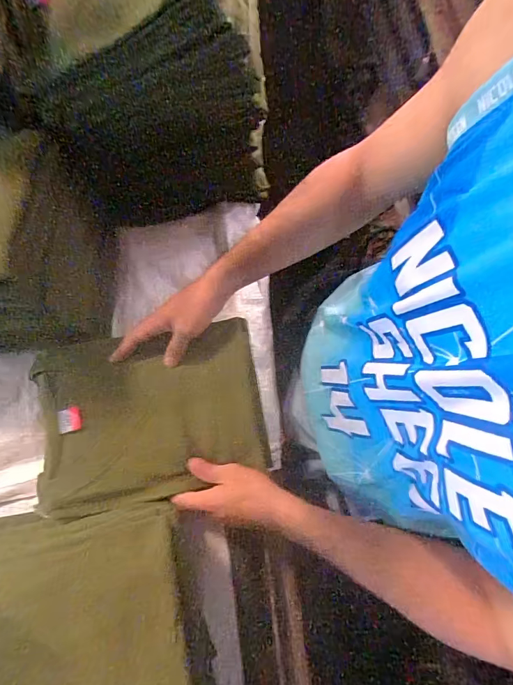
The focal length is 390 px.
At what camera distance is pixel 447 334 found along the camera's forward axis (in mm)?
266

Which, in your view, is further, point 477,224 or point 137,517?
point 137,517

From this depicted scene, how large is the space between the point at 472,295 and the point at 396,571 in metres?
0.32

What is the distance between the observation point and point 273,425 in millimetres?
596

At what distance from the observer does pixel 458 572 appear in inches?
15.34

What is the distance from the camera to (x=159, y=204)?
651mm

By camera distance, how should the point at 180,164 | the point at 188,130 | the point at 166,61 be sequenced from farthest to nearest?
the point at 180,164
the point at 188,130
the point at 166,61

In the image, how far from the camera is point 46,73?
0.45 meters

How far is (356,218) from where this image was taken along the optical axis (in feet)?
1.59

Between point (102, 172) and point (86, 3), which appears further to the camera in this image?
point (102, 172)

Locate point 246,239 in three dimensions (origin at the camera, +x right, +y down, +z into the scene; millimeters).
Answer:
(-13, -130, 493)

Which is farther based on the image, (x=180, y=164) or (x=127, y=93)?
(x=180, y=164)

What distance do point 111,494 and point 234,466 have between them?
0.527ft

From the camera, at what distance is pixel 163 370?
54.8 cm

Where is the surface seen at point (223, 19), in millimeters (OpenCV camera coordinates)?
(-33, -326, 393)

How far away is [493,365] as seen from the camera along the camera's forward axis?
0.23m

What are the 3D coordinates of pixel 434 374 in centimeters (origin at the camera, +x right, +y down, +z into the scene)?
(12.6, 2.2, 27.6)

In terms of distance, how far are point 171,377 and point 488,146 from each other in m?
0.44

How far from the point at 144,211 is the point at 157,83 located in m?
0.22

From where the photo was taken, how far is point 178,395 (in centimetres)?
55.1

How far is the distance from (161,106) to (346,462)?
50.1 centimetres

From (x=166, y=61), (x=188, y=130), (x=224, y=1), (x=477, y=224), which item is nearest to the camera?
(x=477, y=224)

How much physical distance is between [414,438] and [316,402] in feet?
0.58
